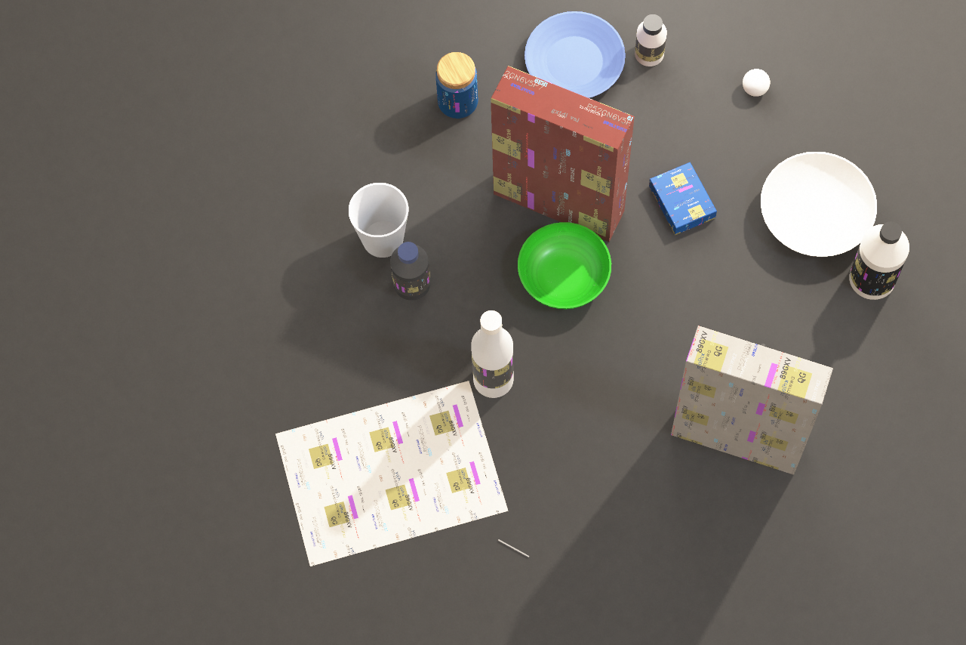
Checking: how far is the bottle located at (410, 271) from my camera right now? Answer: It's about 3.01 m away.
Find the distance between the bowl located at (564, 265) and the camera. Answer: The camera is 3.10 m from the bowl located at (564, 265).
The ball located at (756, 82) is how far from the bottle located at (410, 271)? Answer: It's about 0.63 m.
Give the depth of point (444, 535) relative to the camera. Answer: Roughly 2.95 m from the viewpoint.
